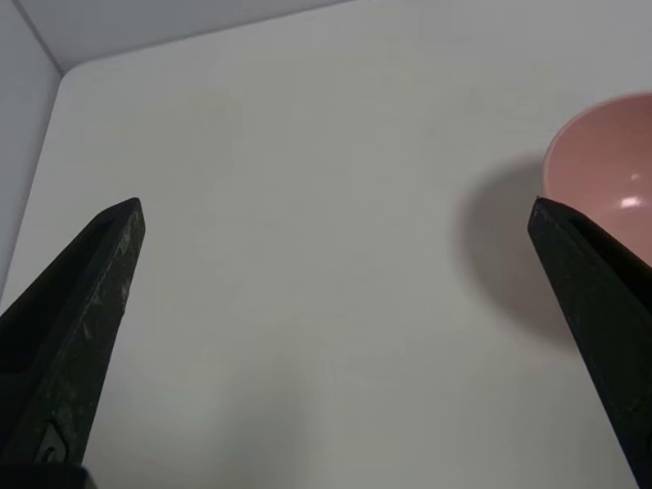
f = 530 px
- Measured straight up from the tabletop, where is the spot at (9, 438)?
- 24.4 cm
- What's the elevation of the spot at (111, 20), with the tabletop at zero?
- 3.7 cm
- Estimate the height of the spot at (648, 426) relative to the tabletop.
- 20.9 cm
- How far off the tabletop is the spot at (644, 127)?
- 5.0 cm
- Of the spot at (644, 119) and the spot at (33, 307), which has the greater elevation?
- the spot at (33, 307)
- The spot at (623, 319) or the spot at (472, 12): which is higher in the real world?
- the spot at (623, 319)
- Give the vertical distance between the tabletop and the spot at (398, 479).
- 0.0 cm
